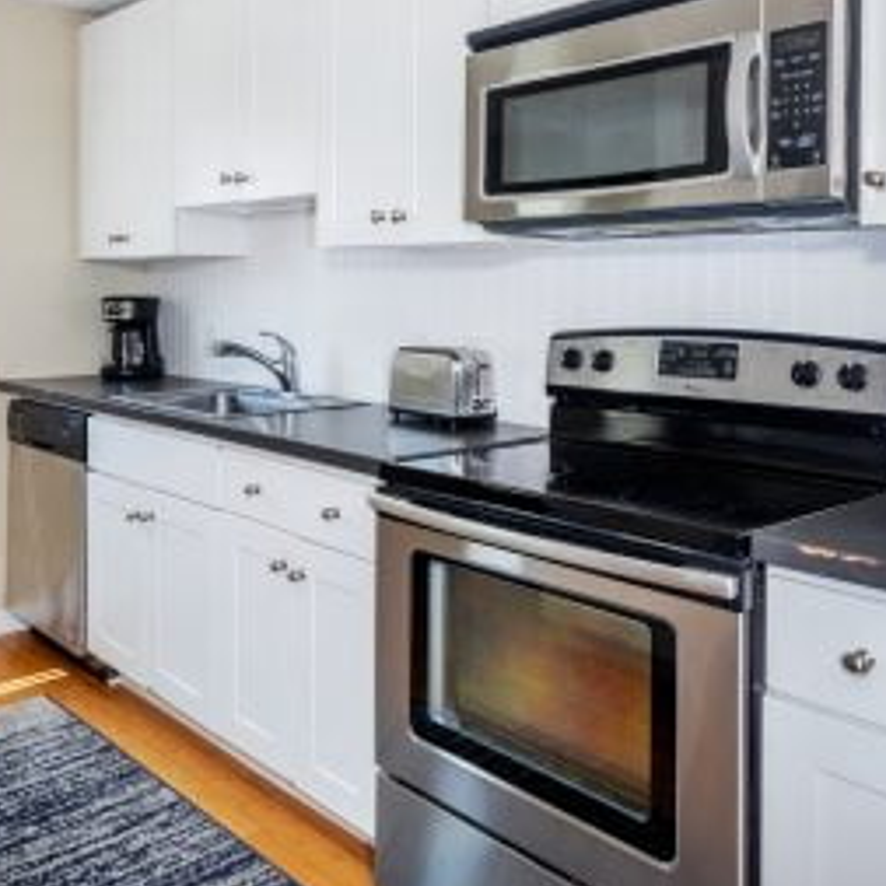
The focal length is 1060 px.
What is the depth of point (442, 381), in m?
2.525
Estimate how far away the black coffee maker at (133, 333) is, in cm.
379.3
